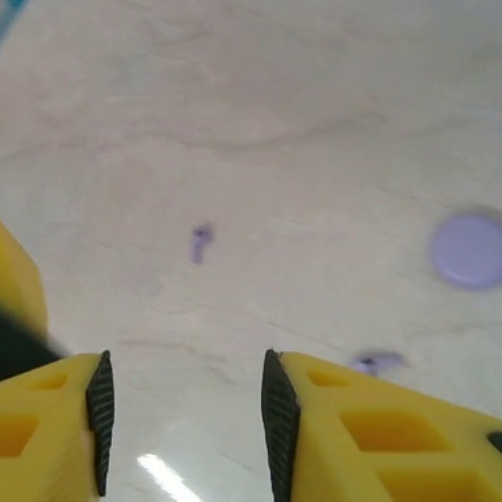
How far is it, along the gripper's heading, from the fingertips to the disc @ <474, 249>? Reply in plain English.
The axial distance from the jaws to the disc @ <474, 249> is 8.6 in.
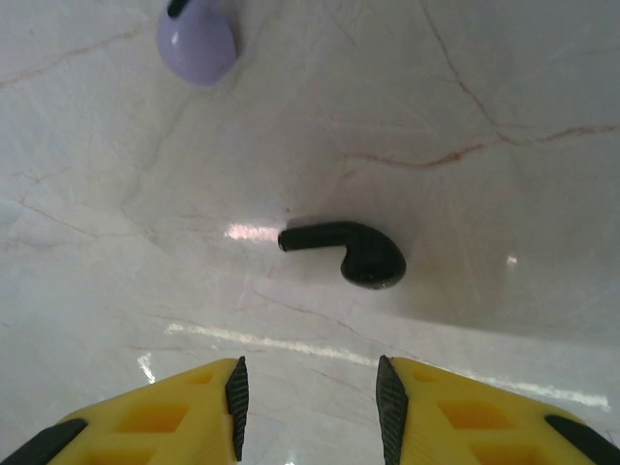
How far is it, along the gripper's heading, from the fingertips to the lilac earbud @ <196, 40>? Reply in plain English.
The axial distance from the jaws to the lilac earbud @ <196, 40> is 0.7 in.
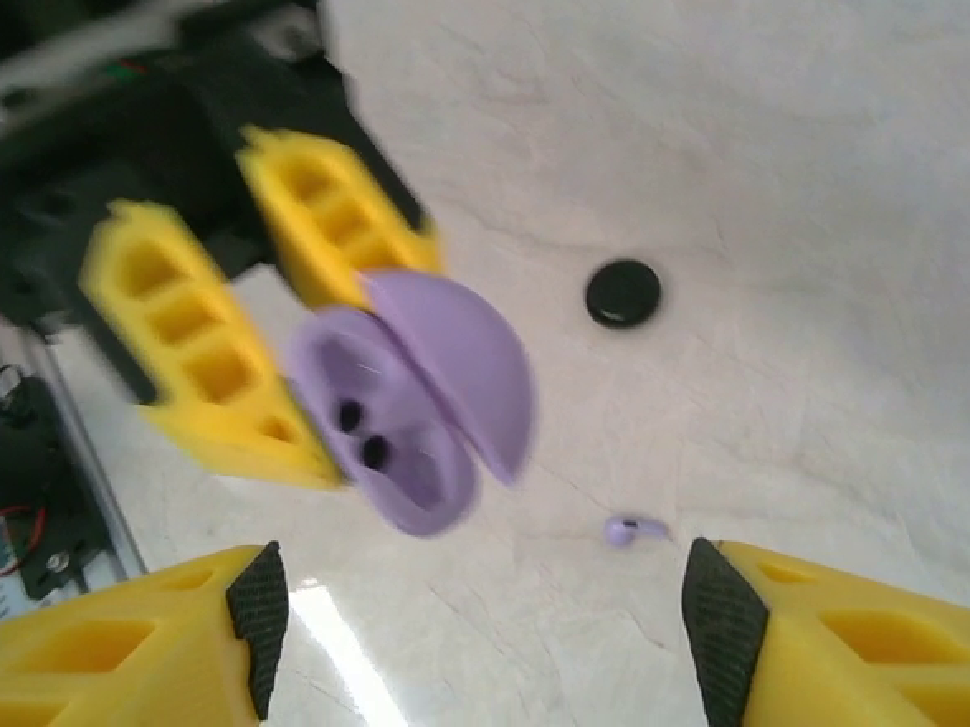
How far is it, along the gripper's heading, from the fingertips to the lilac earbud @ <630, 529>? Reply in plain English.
The axial distance from the jaws to the lilac earbud @ <630, 529> is 8.1 in.
